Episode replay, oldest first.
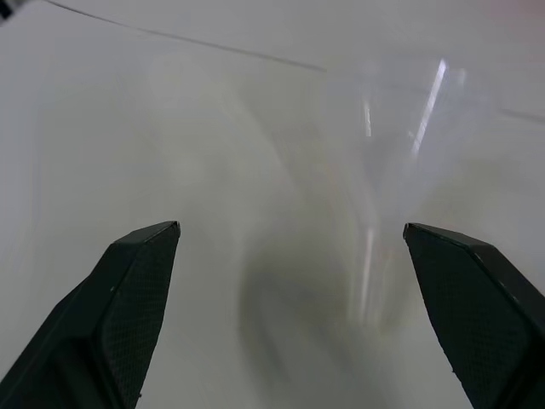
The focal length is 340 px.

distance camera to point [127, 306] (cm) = 6.5
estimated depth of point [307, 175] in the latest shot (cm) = 14.8
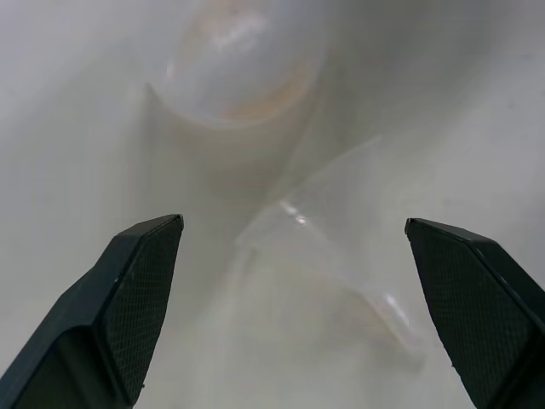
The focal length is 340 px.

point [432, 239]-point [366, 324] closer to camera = point [432, 239]
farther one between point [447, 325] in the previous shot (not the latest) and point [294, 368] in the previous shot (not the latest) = point [294, 368] in the previous shot (not the latest)
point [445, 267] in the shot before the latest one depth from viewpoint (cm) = 8.0
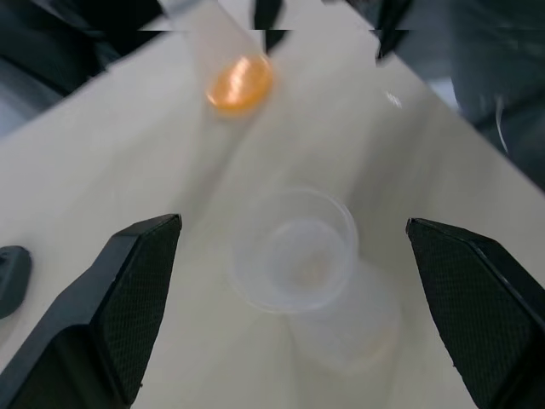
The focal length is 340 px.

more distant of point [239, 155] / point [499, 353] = point [239, 155]
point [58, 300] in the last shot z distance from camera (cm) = 6.0
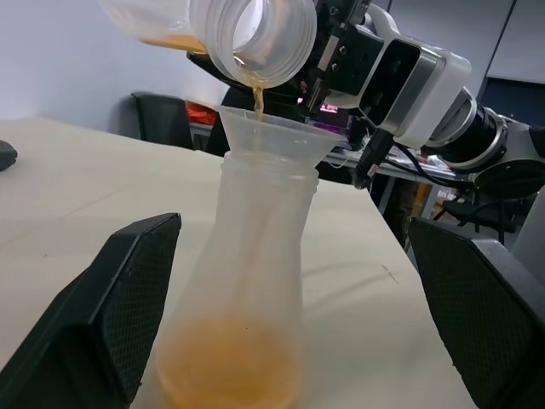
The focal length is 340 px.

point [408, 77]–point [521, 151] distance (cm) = 17.7
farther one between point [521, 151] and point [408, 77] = point [521, 151]
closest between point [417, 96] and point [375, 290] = point [417, 96]
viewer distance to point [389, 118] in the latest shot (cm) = 18.0
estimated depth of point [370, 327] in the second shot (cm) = 13.6
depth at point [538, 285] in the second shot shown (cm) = 6.3
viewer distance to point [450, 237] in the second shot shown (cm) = 8.0
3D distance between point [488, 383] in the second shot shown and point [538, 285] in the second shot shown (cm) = 2.2
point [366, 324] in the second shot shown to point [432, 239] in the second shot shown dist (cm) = 6.2
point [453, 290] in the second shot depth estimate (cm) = 7.7
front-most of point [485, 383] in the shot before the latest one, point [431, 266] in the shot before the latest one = point [485, 383] in the shot before the latest one
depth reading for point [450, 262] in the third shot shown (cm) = 8.0
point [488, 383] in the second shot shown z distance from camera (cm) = 6.6
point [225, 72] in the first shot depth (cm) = 19.7
